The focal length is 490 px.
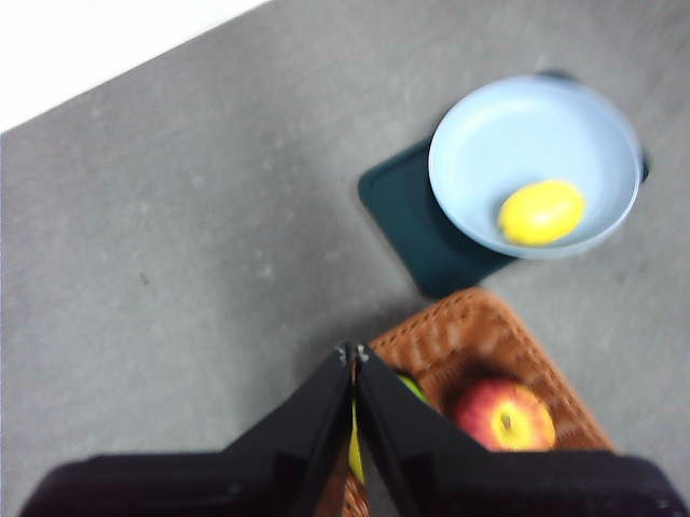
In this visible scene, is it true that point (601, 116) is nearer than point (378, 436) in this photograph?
No

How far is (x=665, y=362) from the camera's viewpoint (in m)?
0.436

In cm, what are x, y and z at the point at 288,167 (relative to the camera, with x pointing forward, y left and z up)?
(56.4, 7.5, 10.6)

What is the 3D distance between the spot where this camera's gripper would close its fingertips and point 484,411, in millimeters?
265

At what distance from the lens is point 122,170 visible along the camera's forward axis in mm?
590

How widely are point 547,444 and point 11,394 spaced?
0.510 meters

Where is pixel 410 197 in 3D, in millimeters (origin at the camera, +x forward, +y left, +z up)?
(524, -61, 66)

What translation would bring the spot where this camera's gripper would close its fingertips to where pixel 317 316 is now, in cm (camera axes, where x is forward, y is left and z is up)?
(35.8, 3.6, -3.0)

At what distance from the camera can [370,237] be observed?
0.517 meters

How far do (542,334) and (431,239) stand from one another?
0.456ft

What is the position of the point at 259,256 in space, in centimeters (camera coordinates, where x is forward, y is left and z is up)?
(52.4, 10.1, 0.3)

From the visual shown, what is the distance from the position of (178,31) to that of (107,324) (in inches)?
15.05

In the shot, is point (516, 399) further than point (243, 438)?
Yes

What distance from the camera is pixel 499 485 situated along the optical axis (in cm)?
5.2

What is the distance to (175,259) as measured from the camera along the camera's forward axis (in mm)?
536

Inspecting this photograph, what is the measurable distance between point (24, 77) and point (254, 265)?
0.364m

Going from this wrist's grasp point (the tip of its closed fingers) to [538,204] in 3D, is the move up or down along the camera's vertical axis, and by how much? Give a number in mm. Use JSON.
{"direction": "up", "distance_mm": 76}

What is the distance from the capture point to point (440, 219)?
1.674ft

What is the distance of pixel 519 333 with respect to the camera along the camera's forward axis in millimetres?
401

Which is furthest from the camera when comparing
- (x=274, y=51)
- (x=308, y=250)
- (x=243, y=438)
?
(x=274, y=51)

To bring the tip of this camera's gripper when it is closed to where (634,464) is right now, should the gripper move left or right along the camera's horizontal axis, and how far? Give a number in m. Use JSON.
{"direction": "right", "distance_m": 0.032}

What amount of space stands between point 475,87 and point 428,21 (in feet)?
0.396

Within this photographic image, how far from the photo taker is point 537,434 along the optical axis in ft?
1.171

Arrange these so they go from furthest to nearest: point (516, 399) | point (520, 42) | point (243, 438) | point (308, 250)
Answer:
point (520, 42), point (308, 250), point (516, 399), point (243, 438)

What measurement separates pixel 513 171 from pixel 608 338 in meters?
0.190

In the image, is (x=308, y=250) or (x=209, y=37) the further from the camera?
(x=209, y=37)

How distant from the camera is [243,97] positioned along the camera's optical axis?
61.0cm
